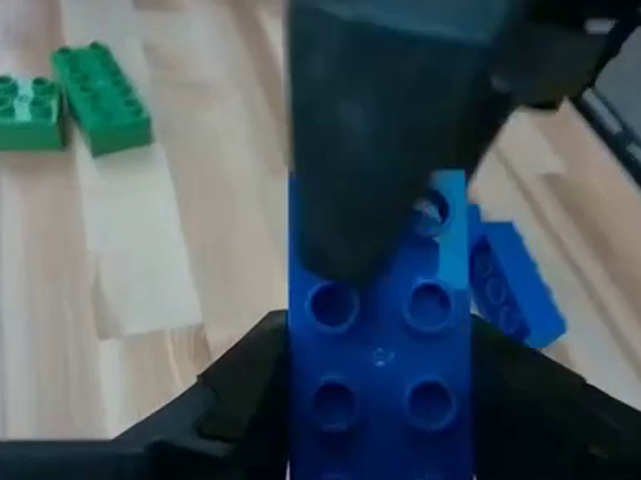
farther one between the long blue brick at pixel [383, 384] and the spot at [89, 373] = the spot at [89, 373]
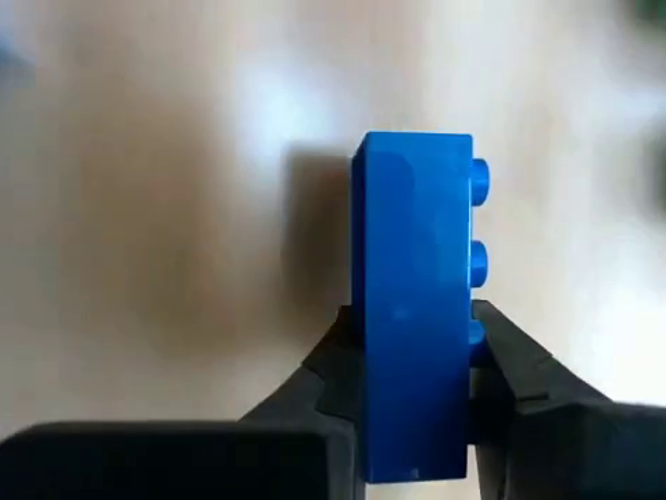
farther one between the spot at [476, 170] and the spot at [364, 79] = the spot at [364, 79]
